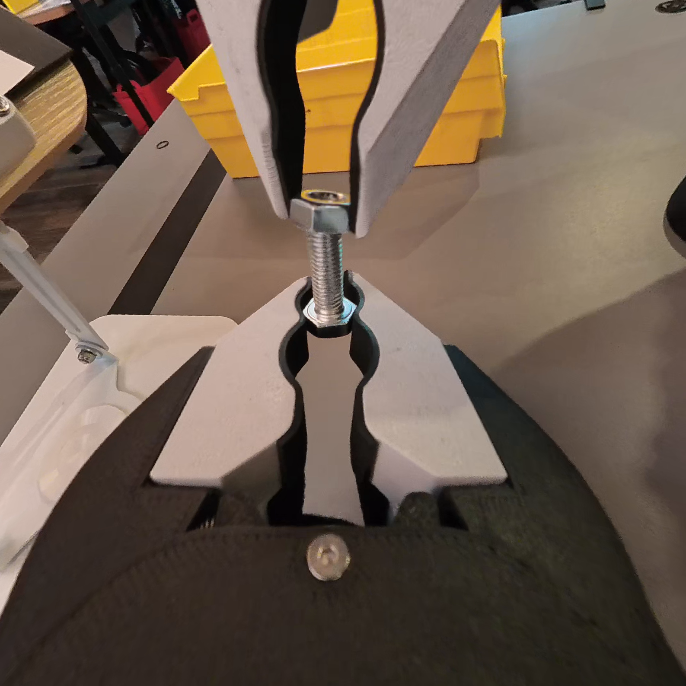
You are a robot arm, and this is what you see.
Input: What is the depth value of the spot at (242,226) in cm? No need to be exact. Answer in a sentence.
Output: The camera is separated from the spot at (242,226) by 34 cm.
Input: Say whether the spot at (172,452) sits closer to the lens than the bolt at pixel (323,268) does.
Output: Yes
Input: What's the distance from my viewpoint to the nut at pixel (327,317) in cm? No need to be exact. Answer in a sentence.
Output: In camera coordinates, the nut at pixel (327,317) has a depth of 11 cm.
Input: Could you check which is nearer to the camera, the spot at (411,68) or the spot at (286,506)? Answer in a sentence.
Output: Of the spot at (411,68) and the spot at (286,506), nearest the camera position is the spot at (411,68).
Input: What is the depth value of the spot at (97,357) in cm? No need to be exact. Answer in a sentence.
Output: The image puts the spot at (97,357) at a depth of 27 cm.
